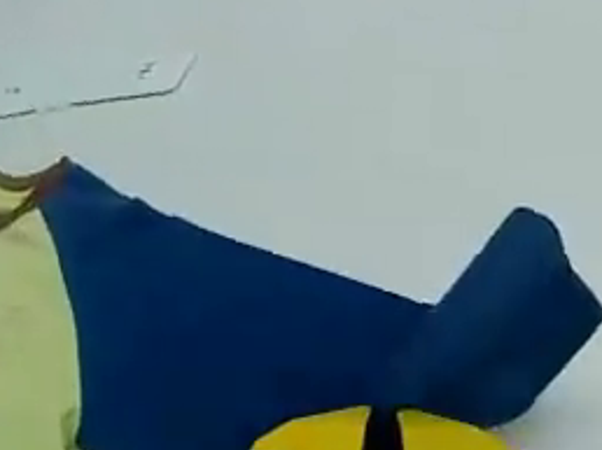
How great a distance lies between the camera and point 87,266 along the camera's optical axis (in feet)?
1.001

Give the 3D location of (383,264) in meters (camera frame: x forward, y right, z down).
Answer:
(0.257, 0.043, 0.021)

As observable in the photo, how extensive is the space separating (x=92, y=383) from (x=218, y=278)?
0.096 metres

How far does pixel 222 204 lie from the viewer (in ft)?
1.019

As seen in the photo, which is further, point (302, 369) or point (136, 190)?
point (136, 190)

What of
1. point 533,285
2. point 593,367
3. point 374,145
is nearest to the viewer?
point 533,285

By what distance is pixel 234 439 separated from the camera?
0.217 m

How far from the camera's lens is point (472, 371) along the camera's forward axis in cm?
14.1

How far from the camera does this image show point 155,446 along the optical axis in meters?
0.222

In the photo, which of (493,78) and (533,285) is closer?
(533,285)

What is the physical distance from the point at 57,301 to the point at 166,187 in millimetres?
110

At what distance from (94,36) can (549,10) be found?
49.7 cm

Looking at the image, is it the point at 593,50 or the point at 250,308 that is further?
the point at 593,50

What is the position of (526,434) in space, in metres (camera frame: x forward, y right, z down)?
(0.187, 0.095, 0.095)

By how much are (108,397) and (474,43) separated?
1.159ft

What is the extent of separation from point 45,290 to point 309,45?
282 mm

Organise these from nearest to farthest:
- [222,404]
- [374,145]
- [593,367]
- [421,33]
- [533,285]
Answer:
[533,285], [593,367], [222,404], [374,145], [421,33]

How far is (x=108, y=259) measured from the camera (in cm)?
30.4

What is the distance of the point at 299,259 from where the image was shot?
27.3 centimetres

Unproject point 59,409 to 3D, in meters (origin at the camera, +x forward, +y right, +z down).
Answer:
(0.246, -0.141, 0.107)

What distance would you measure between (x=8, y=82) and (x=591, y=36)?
641 millimetres

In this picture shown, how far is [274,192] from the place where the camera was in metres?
0.306

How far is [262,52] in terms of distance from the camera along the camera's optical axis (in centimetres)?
40.5
